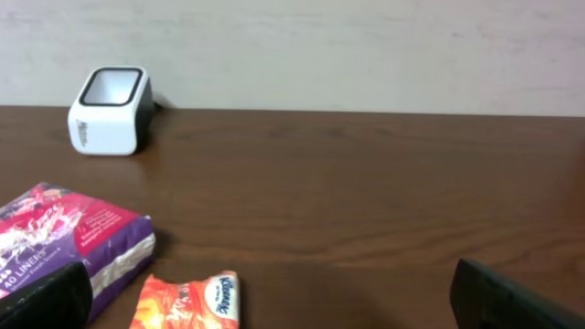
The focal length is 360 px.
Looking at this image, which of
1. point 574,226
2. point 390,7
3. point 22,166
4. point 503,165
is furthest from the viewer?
point 390,7

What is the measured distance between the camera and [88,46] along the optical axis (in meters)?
0.537

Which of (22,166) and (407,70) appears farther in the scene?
(407,70)

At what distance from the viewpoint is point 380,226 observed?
0.362m

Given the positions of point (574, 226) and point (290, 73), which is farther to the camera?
point (290, 73)

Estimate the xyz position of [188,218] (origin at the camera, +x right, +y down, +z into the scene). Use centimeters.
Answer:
(-10.6, 5.4, 35.7)

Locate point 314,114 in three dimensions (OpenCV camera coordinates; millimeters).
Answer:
(34, -82, 590)

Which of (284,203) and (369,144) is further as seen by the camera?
(369,144)

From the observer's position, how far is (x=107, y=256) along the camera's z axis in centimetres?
24.6

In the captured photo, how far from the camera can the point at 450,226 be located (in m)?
0.367

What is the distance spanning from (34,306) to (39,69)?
2.076 ft

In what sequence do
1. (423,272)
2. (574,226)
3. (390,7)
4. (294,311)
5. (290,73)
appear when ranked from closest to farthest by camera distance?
(294,311)
(423,272)
(574,226)
(390,7)
(290,73)

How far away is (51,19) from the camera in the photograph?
514 mm

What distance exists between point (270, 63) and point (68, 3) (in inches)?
12.33

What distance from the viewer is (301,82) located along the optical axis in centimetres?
58.1

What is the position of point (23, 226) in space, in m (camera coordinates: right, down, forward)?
(-0.200, 0.046, 0.250)

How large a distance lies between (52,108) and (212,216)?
414mm

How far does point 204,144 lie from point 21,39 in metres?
0.348

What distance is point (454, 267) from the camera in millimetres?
321

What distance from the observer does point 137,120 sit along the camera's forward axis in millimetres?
446

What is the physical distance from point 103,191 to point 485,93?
0.584 m

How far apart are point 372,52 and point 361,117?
0.332 ft

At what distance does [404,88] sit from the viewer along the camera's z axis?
0.592 m
